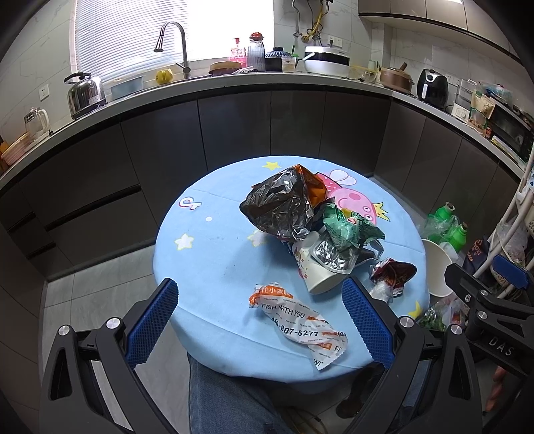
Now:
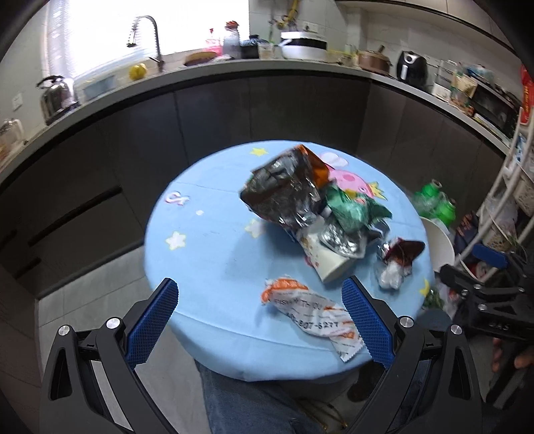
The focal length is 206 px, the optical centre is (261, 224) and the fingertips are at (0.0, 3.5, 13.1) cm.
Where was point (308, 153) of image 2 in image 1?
[304, 172]
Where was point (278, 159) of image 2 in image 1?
[278, 176]
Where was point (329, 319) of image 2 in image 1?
[310, 328]
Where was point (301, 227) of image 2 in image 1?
[296, 241]
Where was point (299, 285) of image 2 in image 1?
[284, 293]
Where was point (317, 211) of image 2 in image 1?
[312, 227]
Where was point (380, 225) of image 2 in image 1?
[375, 245]
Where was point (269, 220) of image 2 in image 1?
[266, 232]
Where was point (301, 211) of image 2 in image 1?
[296, 226]
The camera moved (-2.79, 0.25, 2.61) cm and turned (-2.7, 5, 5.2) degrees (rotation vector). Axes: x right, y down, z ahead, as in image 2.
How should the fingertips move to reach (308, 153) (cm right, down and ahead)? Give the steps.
Same point in image 1: (304, 172)
Lens distortion: small
Without the rotation = (304, 172) rotated by (2.7, -5, -5.2) degrees = (281, 159)
Disparity in x = 281 - 308 = -27 px
Pixels from centre = 281 - 261 = 20 px
Depth = (focal length · move right - pixels from centre · move ahead) / disparity = (206 · (-2.79) - 20 · 2.61) / (-27) = (-574.74 - 52.2) / (-27) = -626.94 / (-27) = 23.2 cm
Right of the camera ≈ 5.6 cm
Down from the camera ≈ -8.6 cm
From the fingertips = (right, down, depth) - fingertips = (5.6, -8.6, 23.2) - (0.0, 3.5, 13.1) = (5.6, -12.1, 10.1) cm
Would the fingertips close on that exact spot? no
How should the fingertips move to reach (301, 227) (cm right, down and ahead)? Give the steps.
Same point in image 1: (296, 241)
Lens distortion: small
Without the rotation = (296, 241) rotated by (2.7, -5, -5.2) degrees = (279, 229)
Disparity in x = 279 - 301 = -22 px
Pixels from centre = 279 - 261 = 18 px
Depth = (focal length · move right - pixels from centre · move ahead) / disparity = (206 · (-2.79) - 18 · 2.61) / (-22) = (-574.74 - 46.98) / (-22) = -621.72 / (-22) = 28.3 cm
Right of the camera = (x - centre x) · depth / focal length = (301 - 261) · 28.3 / 206 = 5.5 cm
Down from the camera = (y - centre y) · depth / focal length = (227 - 224) · 28.3 / 206 = 0.4 cm
From the fingertips = (right, down, depth) - fingertips = (5.5, 0.4, 28.3) - (0.0, 3.5, 13.1) = (5.5, -3.1, 15.2) cm
Would the fingertips close on that exact spot? no
